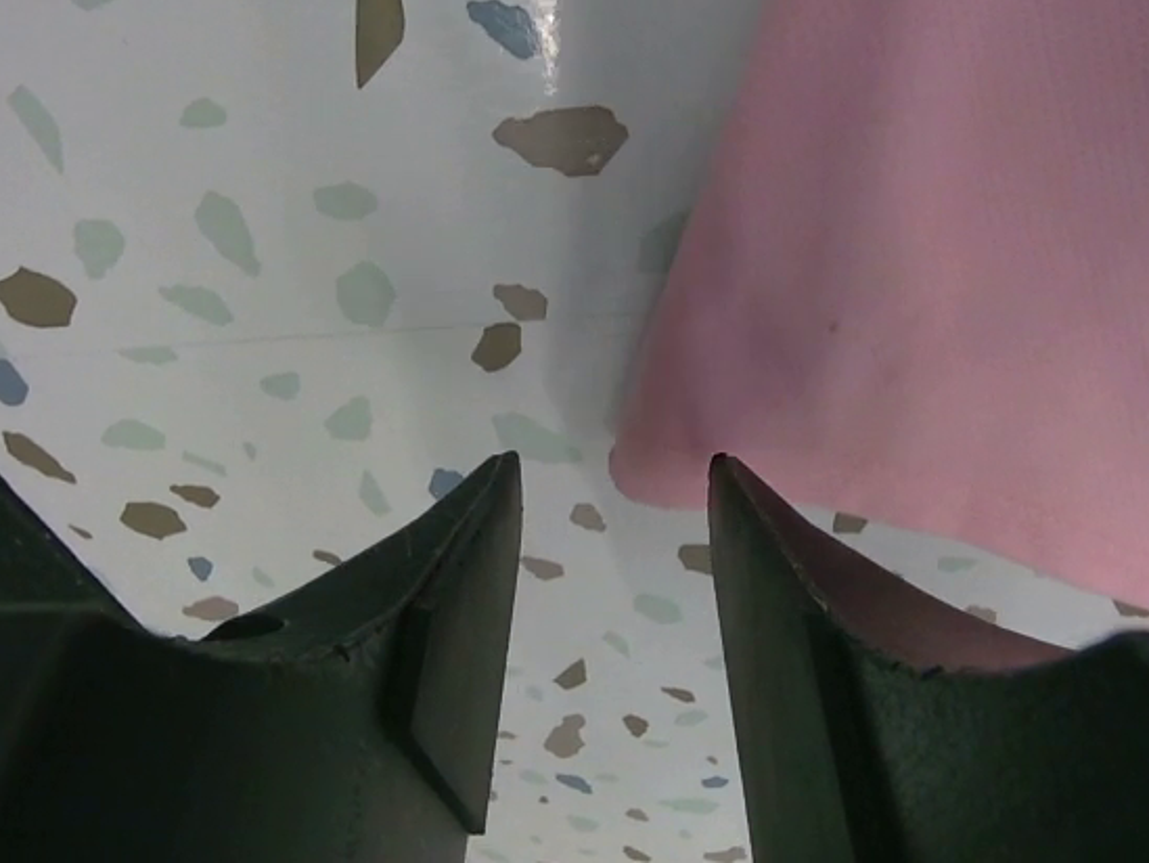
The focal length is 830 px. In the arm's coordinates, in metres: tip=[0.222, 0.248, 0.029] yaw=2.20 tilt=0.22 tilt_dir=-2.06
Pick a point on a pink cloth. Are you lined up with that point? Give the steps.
Pink cloth: pixel (967, 306)
Where the gripper would land: (622, 401)
Error right in the image ≈ 0.059 m
Error up in the image ≈ 0.027 m
Image right, in the arm's axes = (cos(yaw), sin(yaw)) = (cos(2.20), sin(2.20)) = (-0.589, 0.808)
Image up, in the arm's axes = (-sin(yaw), cos(yaw)) = (-0.808, -0.589)
Move = error right * image right + error up * image up = 0.059 * (-0.589, 0.808) + 0.027 * (-0.808, -0.589) = (-0.057, 0.032) m
Goal = tip + move = (0.222, 0.248) + (-0.057, 0.032) = (0.165, 0.280) m
Length of the move = sqrt((-0.057)^2 + 0.032^2) = 0.065 m
Lined up (within 0.02 m)? 0.065 >= 0.02, so no
